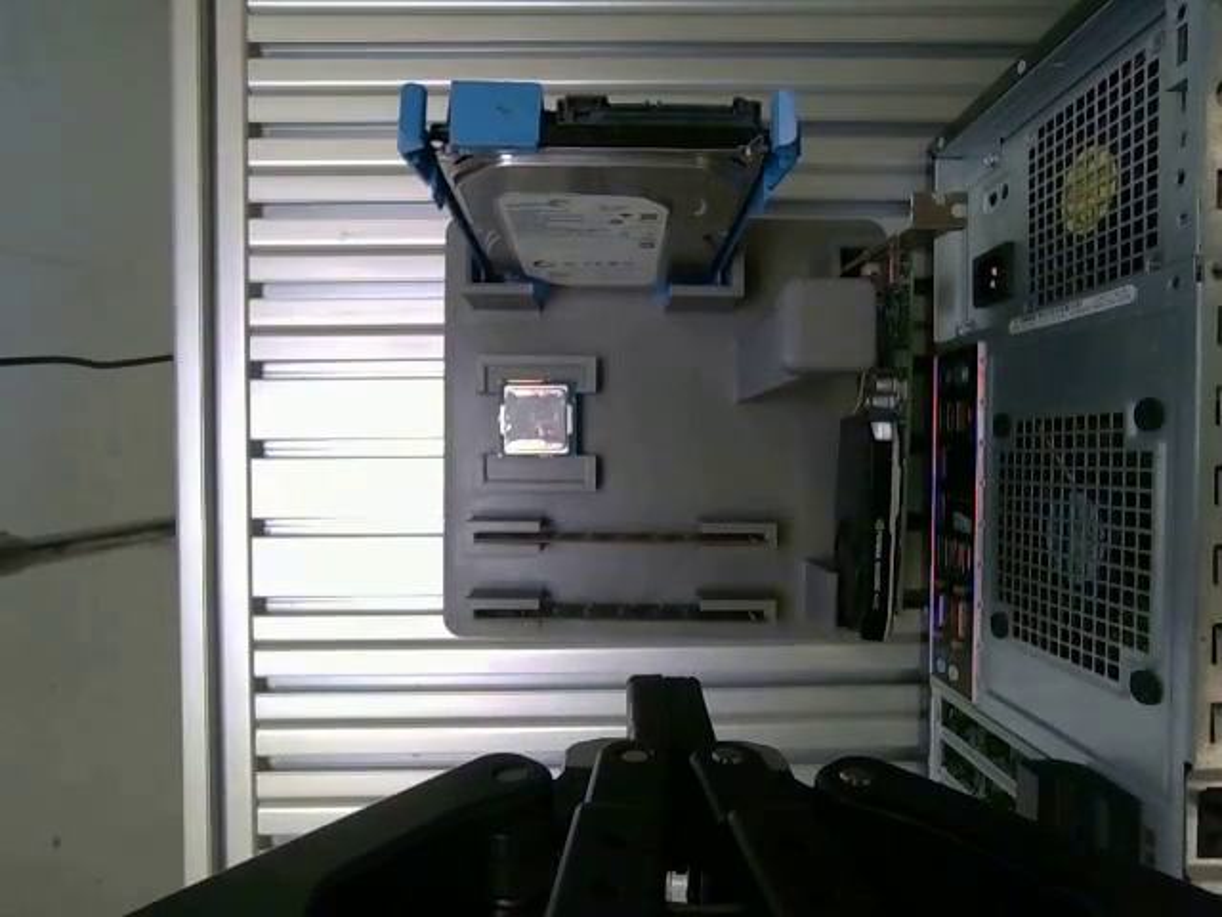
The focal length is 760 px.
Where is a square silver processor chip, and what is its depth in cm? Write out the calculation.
Location: (537, 409)
Endpoints: (499, 419), (573, 419)
Span in pixels = 573 - 499 = 74 px
True span: about 3.5 cm
Depth = focal length * true span / span in pixels = 760 * 3.5 / 74 = 35.9 cm
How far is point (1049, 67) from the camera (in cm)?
27.8
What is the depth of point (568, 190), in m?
0.244
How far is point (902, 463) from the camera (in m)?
0.297
